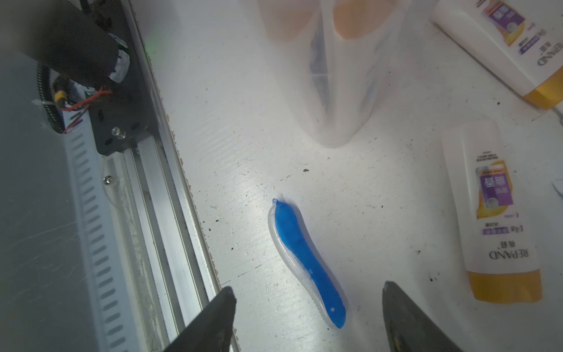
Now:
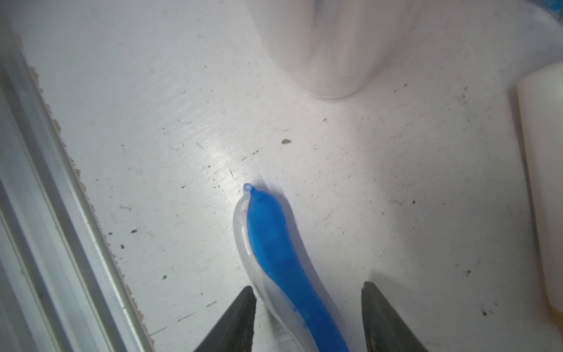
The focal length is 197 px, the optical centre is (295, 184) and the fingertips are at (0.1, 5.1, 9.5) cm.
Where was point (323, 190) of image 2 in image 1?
[327, 198]
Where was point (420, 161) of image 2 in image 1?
[385, 182]
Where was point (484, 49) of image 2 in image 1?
[422, 117]
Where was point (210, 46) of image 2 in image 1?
[266, 119]
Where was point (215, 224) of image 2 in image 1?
[263, 217]
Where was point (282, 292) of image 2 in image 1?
[298, 260]
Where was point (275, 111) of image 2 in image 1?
[300, 153]
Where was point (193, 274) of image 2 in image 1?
[249, 247]
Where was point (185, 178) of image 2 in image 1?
[247, 191]
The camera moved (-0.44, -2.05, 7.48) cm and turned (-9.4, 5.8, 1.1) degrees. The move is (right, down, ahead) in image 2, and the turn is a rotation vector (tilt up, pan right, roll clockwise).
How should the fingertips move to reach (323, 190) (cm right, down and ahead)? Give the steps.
Same point in image 1: (327, 198)
Lens distortion: small
Corrected for the turn = (327, 198) rotated by (9.4, -5.8, -1.1) degrees = (307, 165)
Disparity in y = 165 - 190 = -25 px
Pixels from centre = 165 - 184 = -19 px
Depth = (focal length * move down - pixels from centre * move ahead) / disparity = (197 * (-2.05) - (-19) * 7.48) / (-25) = (-403.85 - (-142.12)) / (-25) = -261.73 / (-25) = 10.5 cm
Right of the camera = (x - centre x) * depth / focal length = (323 - 295) * 10.5 / 197 = 1.5 cm
Down from the camera = (y - centre y) * depth / focal length = (190 - 184) * 10.5 / 197 = 0.3 cm
From the fingertips = (right, down, depth) - fingertips = (1.5, 0.3, 10.5) - (0.1, 5.1, 9.5) = (1.4, -4.8, 1.0) cm
Would closing now pinch that exact spot? no
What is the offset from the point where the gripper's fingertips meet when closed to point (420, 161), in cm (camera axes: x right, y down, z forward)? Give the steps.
Same point in image 1: (385, 182)
Lens distortion: small
Corrected for the turn = (385, 182) rotated by (9.4, -5.8, -1.1) degrees = (363, 149)
Disparity in x = 363 - 420 = -57 px
Pixels from centre = 363 - 295 = 68 px
Depth = (focal length * move right - pixels from centre * move ahead) / disparity = (197 * (-0.44) - 68 * 7.48) / (-57) = (-86.68 - 508.64) / (-57) = -595.32 / (-57) = 10.4 cm
Right of the camera = (x - centre x) * depth / focal length = (420 - 295) * 10.4 / 197 = 6.6 cm
Down from the camera = (y - centre y) * depth / focal length = (161 - 184) * 10.4 / 197 = -1.2 cm
From the fingertips = (right, down, depth) - fingertips = (6.6, -1.2, 10.4) - (0.1, 5.1, 9.5) = (6.5, -6.3, 0.9) cm
Would closing now pinch that exact spot? no
